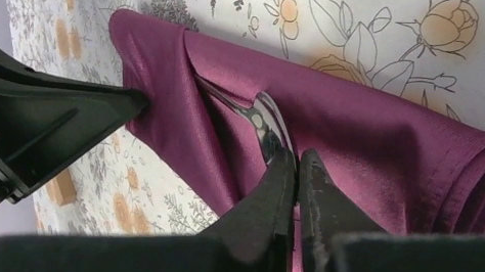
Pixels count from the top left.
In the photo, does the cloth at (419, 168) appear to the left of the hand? no
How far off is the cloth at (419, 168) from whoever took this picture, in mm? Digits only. 135
